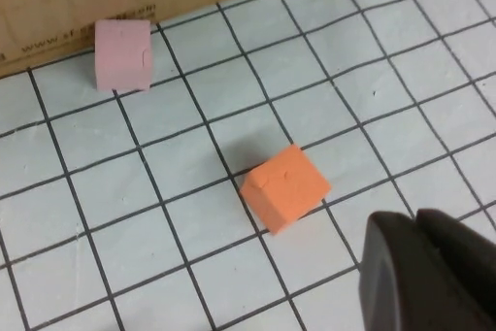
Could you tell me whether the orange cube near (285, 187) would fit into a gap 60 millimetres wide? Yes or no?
yes

